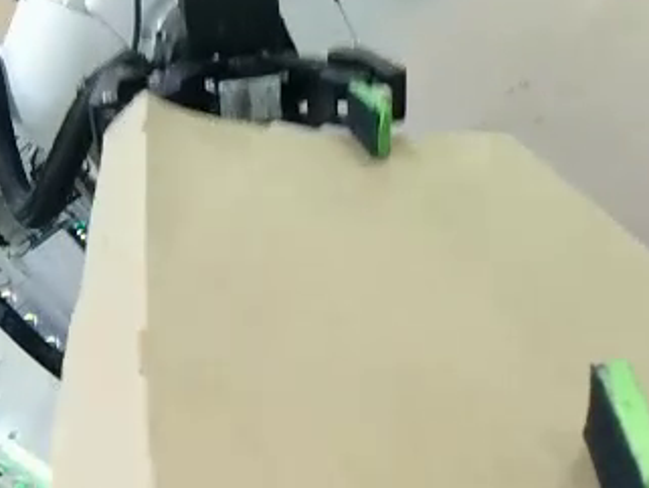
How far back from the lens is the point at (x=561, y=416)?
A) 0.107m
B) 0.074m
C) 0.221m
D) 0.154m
D

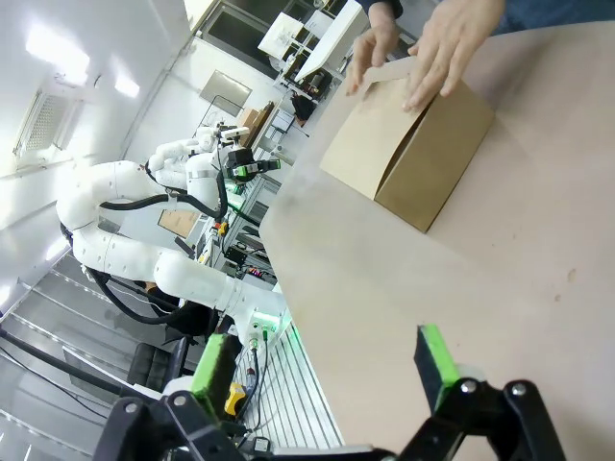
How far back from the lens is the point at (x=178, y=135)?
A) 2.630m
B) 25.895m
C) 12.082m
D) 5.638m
D

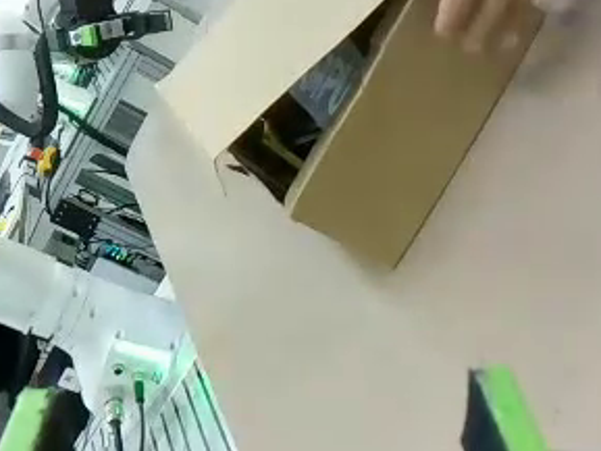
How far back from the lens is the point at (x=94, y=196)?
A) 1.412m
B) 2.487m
B

